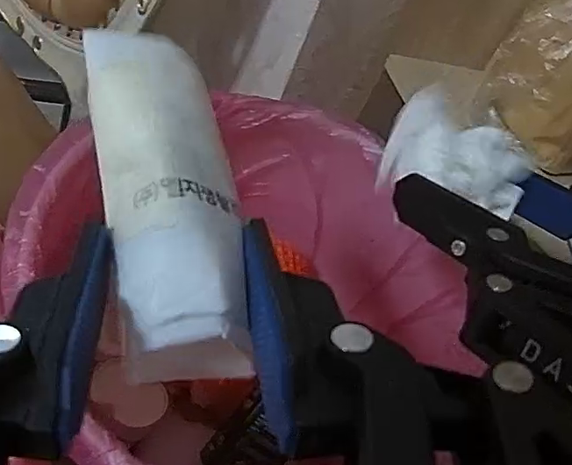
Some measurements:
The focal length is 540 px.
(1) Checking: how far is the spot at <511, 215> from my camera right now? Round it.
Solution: 20 cm
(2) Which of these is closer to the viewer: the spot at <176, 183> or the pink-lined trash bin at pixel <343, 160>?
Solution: The spot at <176, 183>
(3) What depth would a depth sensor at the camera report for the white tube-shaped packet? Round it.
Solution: 12 cm
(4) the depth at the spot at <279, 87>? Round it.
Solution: 43 cm
